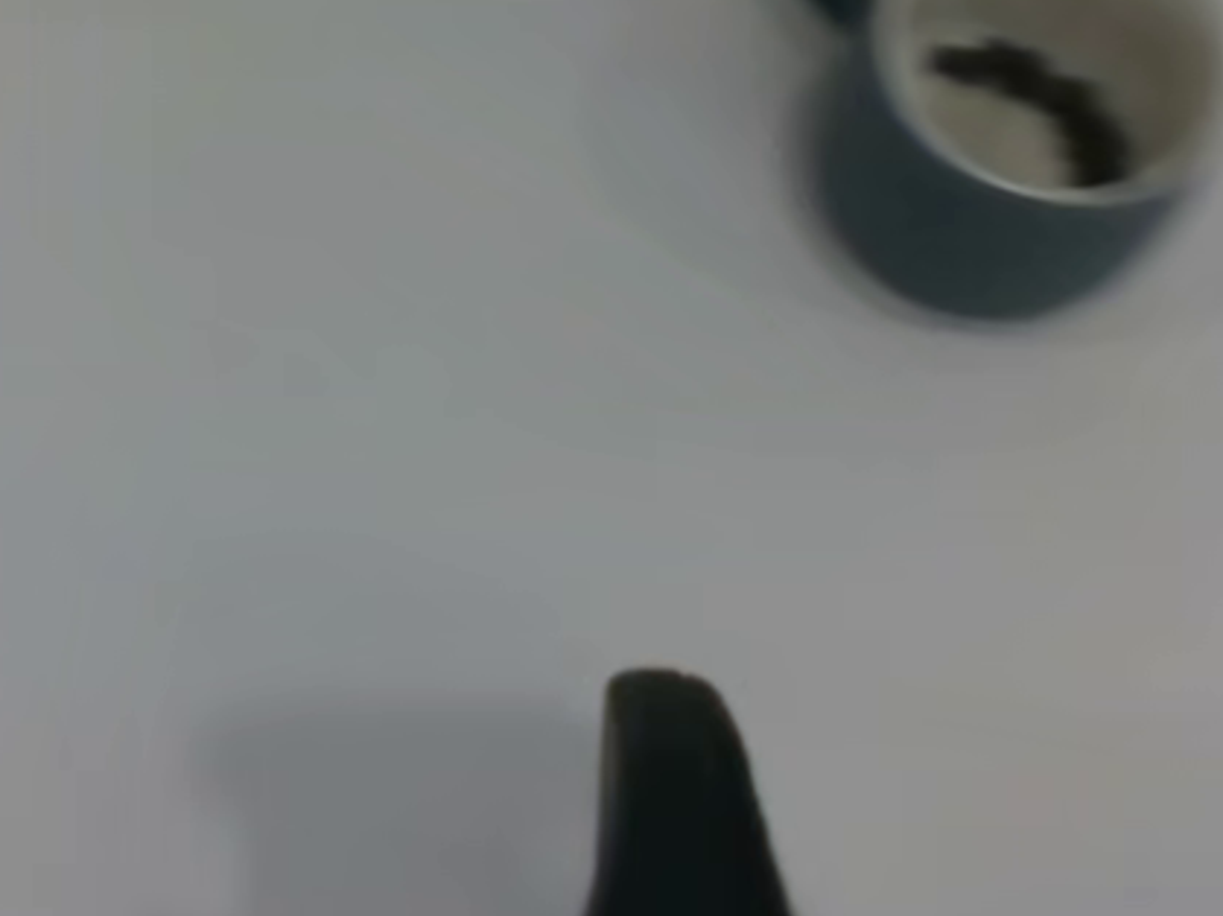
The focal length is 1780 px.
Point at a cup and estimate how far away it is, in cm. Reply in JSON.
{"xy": [1023, 109], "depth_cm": 46.8}
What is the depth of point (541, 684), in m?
0.48
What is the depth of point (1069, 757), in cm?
46.2
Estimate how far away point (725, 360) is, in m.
0.49
